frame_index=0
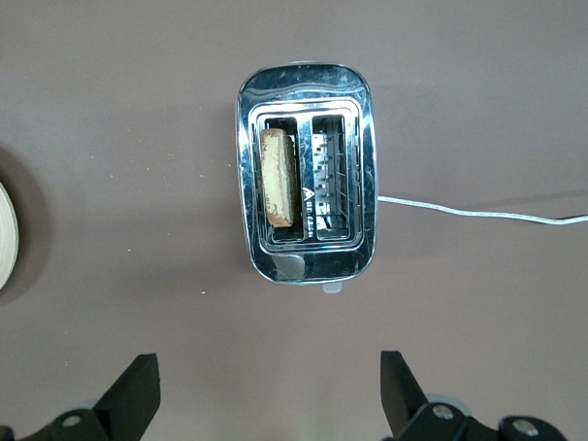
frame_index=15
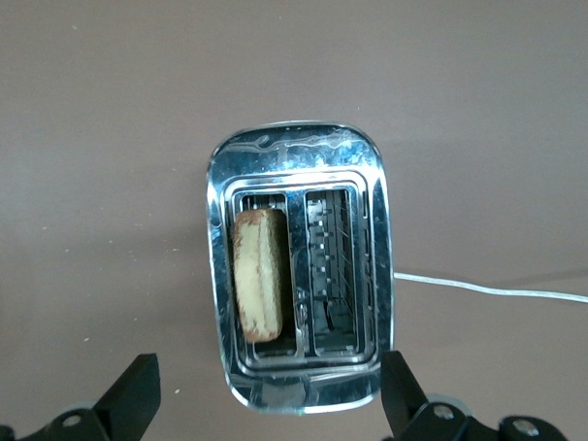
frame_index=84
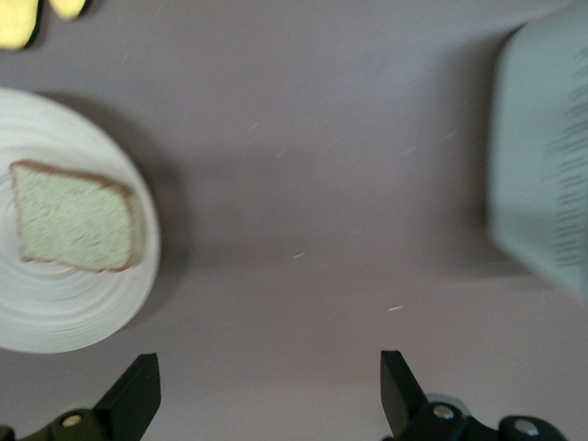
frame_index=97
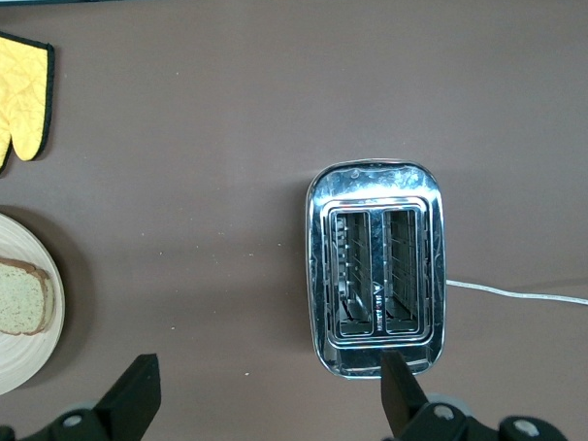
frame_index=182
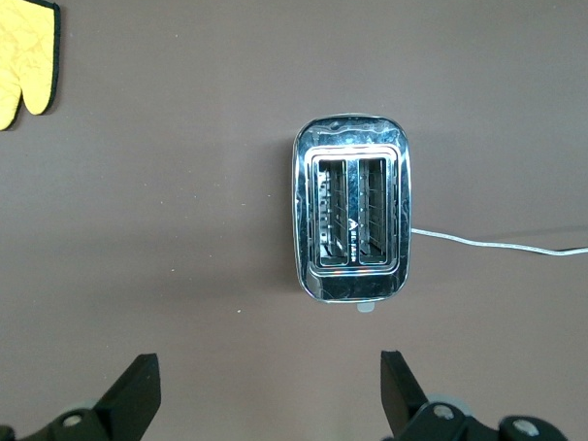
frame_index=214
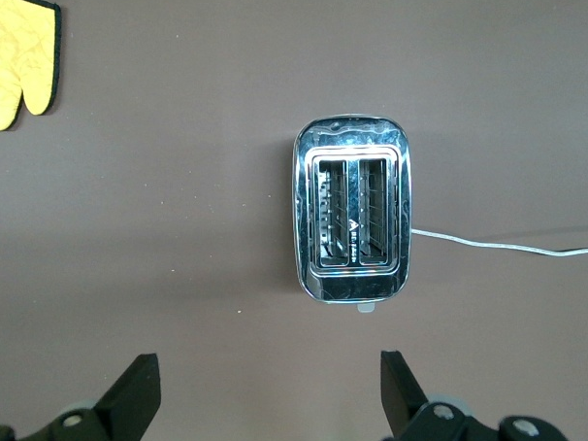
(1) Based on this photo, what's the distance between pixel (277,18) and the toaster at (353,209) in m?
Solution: Looks like 0.373 metres.
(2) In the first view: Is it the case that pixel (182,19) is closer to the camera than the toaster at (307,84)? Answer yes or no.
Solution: No.
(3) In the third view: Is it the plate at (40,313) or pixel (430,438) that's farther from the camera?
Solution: I'd go with the plate at (40,313).
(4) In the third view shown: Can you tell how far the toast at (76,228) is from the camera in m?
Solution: Approximately 0.414 metres.
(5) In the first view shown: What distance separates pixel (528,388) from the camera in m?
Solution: Looks like 0.663 metres.
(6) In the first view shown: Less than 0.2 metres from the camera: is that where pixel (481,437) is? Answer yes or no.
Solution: Yes.
